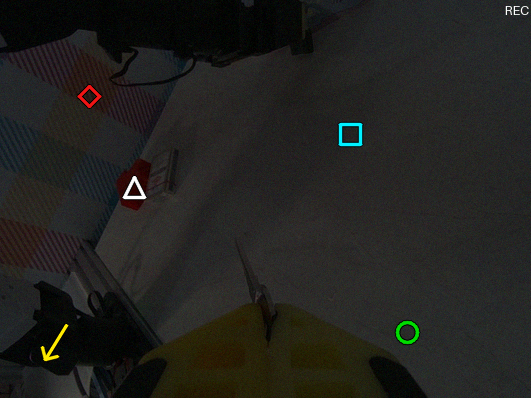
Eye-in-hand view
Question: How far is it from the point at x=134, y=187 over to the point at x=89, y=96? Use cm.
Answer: 23.7cm.

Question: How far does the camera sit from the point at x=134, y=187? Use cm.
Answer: 56.0cm.

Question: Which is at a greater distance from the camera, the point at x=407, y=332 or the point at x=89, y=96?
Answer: The point at x=89, y=96.

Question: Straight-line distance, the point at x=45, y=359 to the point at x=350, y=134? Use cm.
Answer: 42.0cm.

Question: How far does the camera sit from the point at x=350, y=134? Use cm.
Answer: 34.0cm.

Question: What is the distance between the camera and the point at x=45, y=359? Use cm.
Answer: 36.5cm.

